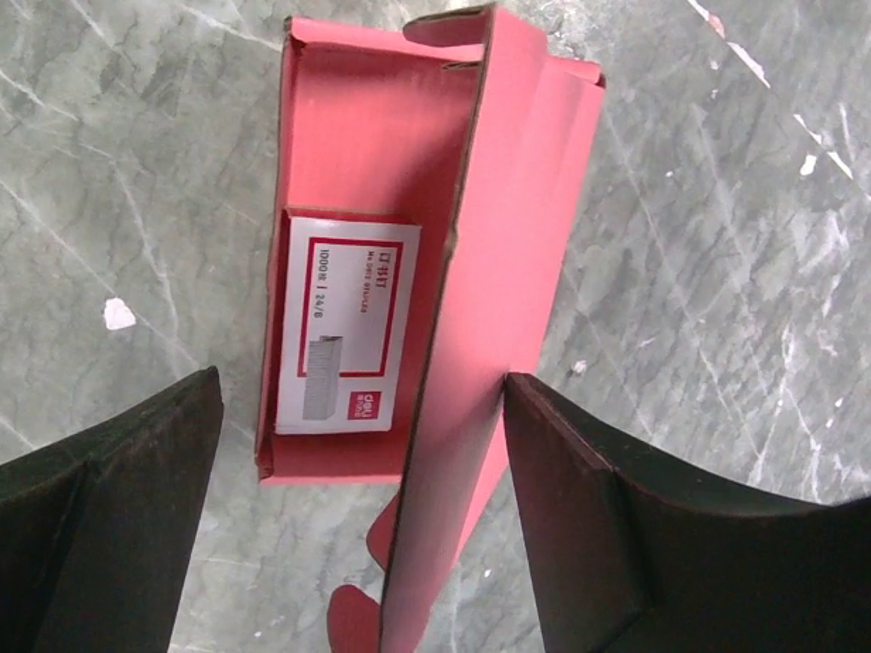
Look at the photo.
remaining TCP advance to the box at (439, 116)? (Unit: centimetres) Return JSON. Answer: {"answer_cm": 6.8}
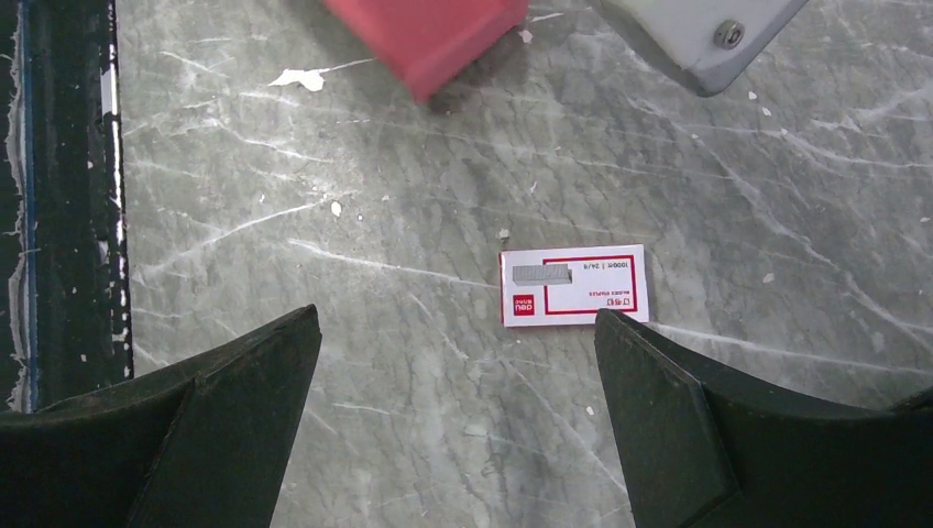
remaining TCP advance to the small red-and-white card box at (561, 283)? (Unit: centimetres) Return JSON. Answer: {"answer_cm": 5.8}
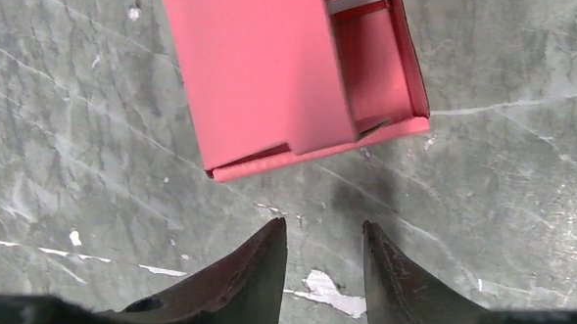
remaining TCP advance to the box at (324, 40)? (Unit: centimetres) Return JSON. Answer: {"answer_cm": 2.7}
